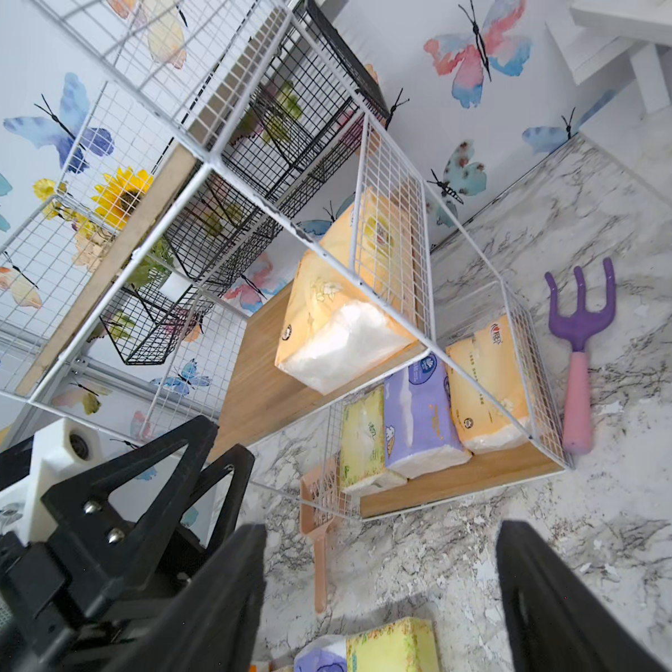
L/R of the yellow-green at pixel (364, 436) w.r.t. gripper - Left
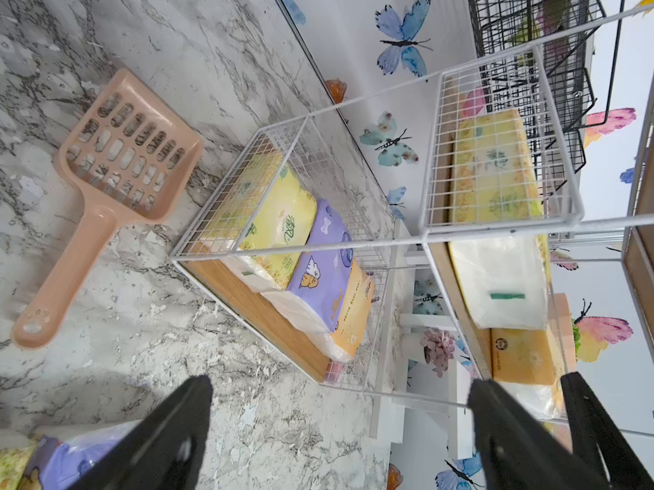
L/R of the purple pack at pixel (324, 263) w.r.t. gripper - Left
